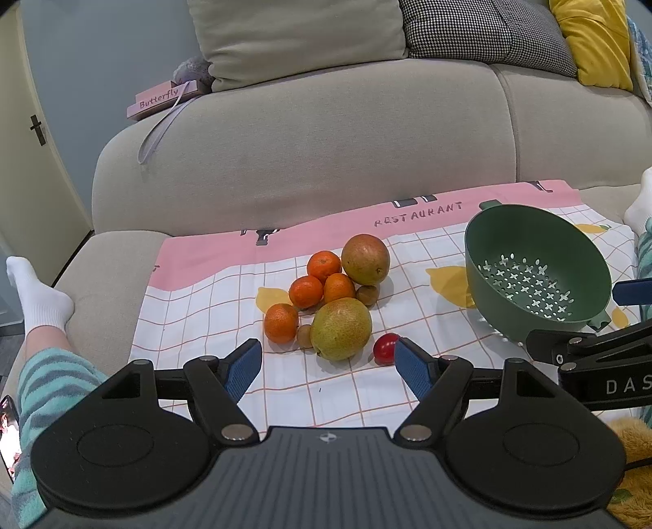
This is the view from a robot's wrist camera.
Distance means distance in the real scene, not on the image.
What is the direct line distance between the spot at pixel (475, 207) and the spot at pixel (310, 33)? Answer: About 46 centimeters, straight-line.
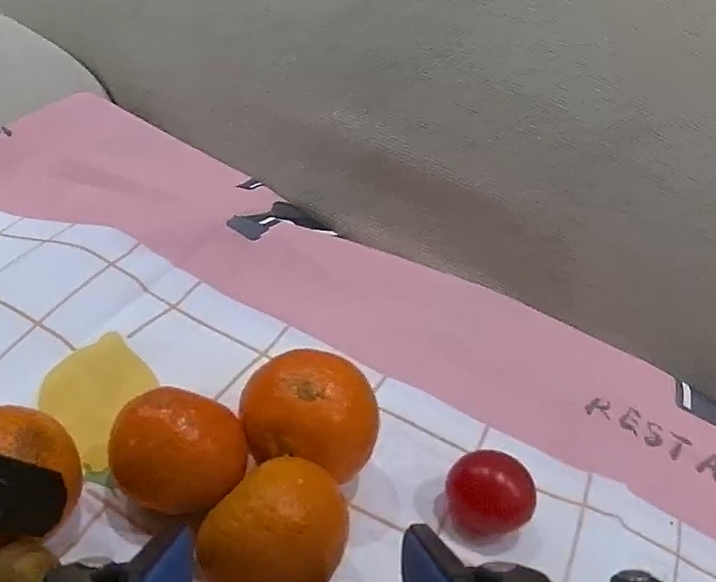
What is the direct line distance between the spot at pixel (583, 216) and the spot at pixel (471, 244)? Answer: About 7 centimeters, straight-line.
